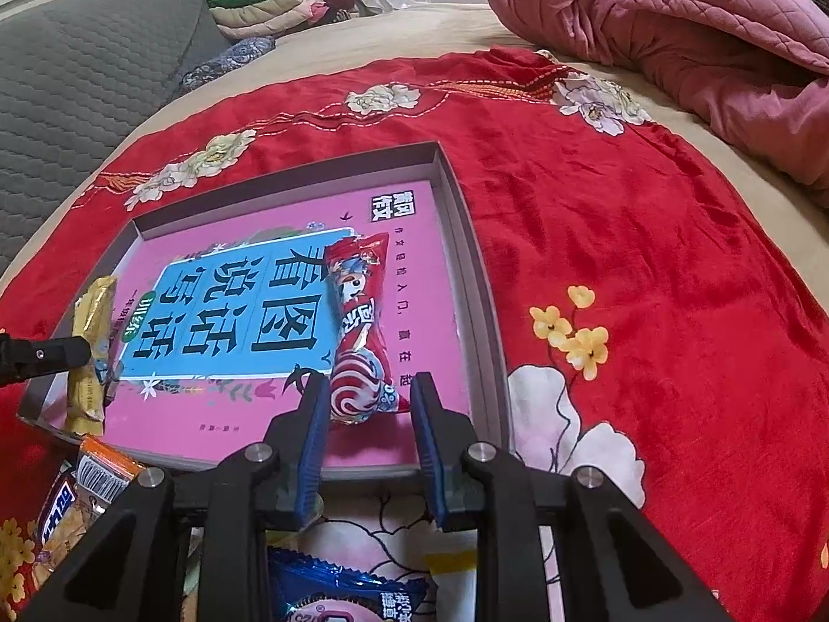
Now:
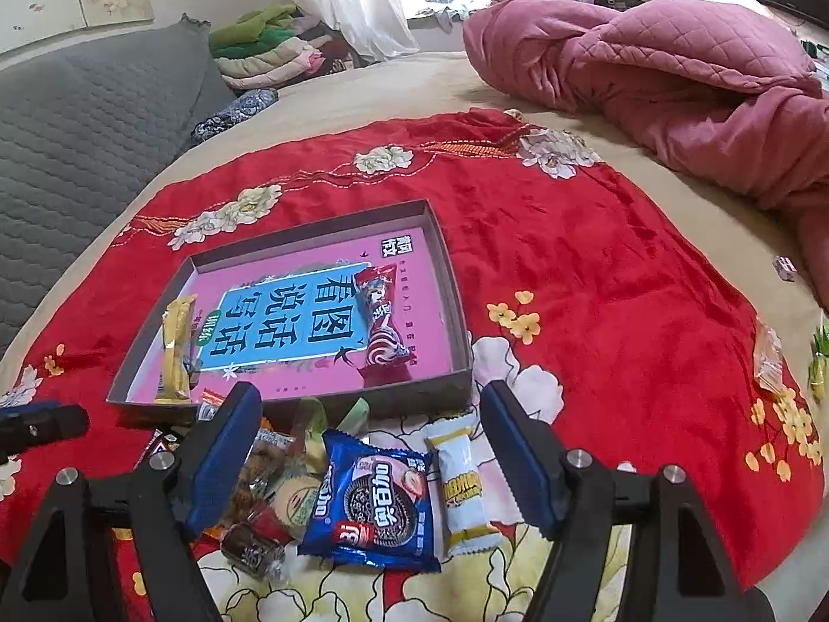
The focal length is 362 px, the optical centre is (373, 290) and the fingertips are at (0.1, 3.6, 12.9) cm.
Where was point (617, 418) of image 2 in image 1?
[717, 523]
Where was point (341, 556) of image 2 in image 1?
out of view
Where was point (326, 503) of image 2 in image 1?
out of view
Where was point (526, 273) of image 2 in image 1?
[581, 257]
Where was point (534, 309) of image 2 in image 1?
[598, 320]
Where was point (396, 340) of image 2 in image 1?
[377, 376]
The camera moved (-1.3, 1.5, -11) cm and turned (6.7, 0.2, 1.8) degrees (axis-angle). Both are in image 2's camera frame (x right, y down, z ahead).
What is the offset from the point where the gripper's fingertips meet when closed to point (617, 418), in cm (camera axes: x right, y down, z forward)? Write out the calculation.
Match in image 1: (717, 523)
Lens distortion: too large to triangulate
Depth by eye ≈ 17.4 cm
Right of the camera ≈ 15.0 cm
Down from the camera ≈ 7.8 cm
From the fingertips = (right, down, depth) - fingertips = (15.0, 7.8, 17.4) - (0.1, 3.6, 12.9) = (14.9, 4.2, 4.5) cm
Between the fingers? no
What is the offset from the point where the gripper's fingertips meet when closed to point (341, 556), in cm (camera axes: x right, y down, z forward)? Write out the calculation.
Match in image 1: out of view, so can't triangulate
Depth by eye ≈ 14.3 cm
Right of the camera ≈ -1.6 cm
Down from the camera ≈ 13.1 cm
From the fingertips = (right, down, depth) - fingertips = (-1.6, 13.1, 14.3) - (0.1, 3.6, 12.9) = (-1.7, 9.5, 1.4) cm
Between the fingers? no
